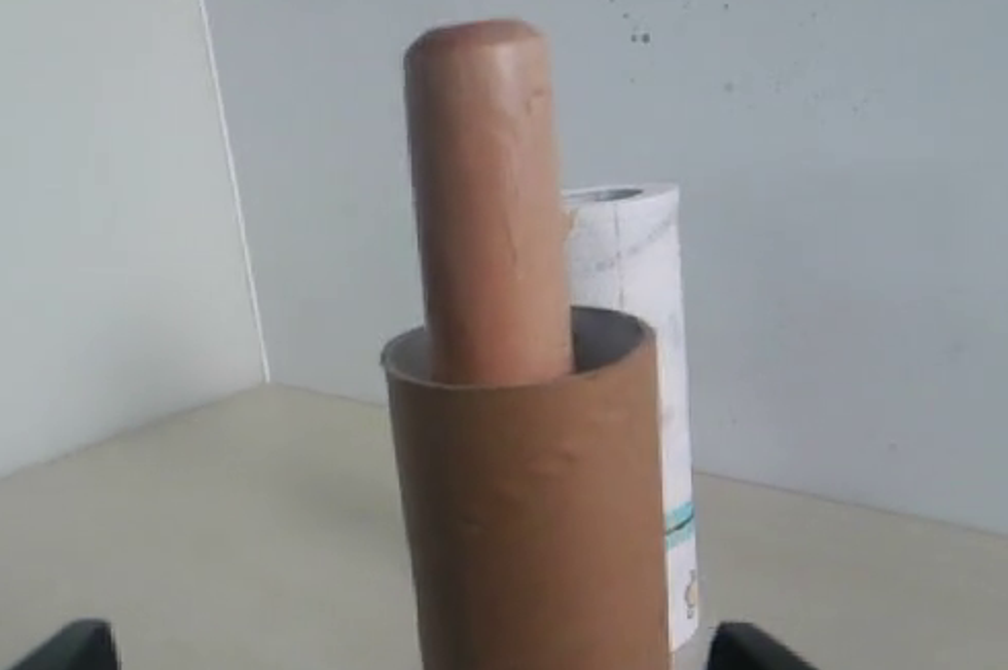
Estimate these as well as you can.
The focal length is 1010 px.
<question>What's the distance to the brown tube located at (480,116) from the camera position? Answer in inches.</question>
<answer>Somewhere near 6.2 inches.</answer>
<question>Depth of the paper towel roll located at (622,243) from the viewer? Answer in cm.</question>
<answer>Maybe 49.5 centimetres.</answer>
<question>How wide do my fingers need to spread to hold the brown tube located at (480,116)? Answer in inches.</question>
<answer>It's about 0.9 inches across.</answer>
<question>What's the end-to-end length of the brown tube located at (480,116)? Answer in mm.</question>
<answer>About 57 millimetres.</answer>
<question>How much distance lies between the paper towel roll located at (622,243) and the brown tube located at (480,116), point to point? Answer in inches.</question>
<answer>approx 13.8 inches</answer>
